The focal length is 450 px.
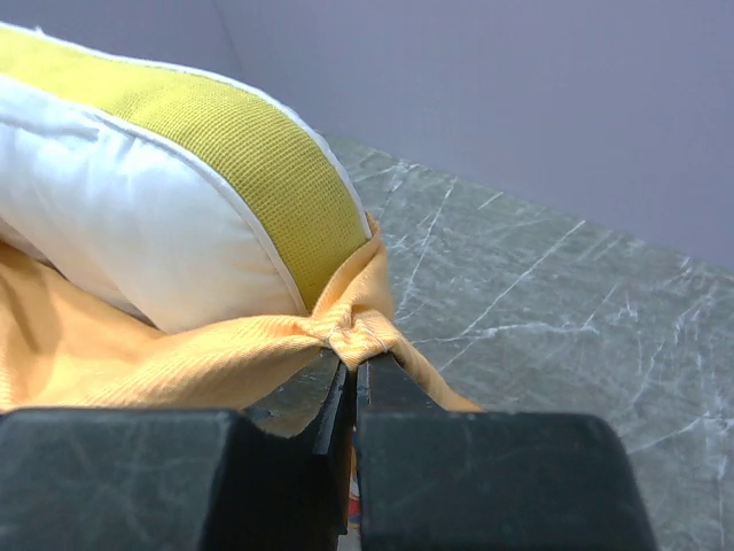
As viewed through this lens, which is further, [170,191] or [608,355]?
[608,355]

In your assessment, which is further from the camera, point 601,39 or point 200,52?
point 200,52

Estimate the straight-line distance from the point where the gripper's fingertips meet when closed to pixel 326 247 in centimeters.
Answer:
3.1

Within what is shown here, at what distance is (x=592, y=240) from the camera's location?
73.8 centimetres

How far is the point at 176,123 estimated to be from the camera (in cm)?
15.4

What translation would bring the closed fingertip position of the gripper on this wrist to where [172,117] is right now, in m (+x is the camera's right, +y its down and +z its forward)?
(-0.066, -0.073, 0.007)

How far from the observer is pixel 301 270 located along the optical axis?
0.155 metres

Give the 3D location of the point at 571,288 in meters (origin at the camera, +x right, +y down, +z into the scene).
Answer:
(0.300, 0.024, 0.690)

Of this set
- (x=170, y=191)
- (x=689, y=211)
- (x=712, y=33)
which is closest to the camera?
(x=170, y=191)

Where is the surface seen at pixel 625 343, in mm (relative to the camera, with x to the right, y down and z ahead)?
(349, 99, 627)

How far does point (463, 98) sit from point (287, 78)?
1.380 feet

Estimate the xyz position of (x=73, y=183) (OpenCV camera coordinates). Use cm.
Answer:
(-11.8, -3.5, 17.4)

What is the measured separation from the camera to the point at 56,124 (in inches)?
6.85

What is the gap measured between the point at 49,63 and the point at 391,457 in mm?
242

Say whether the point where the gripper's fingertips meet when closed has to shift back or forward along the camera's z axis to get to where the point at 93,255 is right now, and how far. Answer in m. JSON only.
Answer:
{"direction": "forward", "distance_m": 0.046}

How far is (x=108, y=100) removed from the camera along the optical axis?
16.9 centimetres

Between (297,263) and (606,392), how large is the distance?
0.571 meters

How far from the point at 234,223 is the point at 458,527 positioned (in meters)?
0.135

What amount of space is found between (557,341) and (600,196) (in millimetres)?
253

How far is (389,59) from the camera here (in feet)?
2.498

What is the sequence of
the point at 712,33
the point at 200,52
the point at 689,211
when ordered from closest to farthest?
1. the point at 712,33
2. the point at 689,211
3. the point at 200,52

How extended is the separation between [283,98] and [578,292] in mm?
743

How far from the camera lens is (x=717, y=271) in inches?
26.62

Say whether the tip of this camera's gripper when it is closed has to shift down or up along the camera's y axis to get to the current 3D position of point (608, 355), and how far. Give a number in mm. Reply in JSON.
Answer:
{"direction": "down", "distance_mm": 95}

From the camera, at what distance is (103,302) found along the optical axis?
0.786 ft

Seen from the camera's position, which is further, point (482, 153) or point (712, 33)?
point (482, 153)

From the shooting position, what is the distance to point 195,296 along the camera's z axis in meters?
0.172
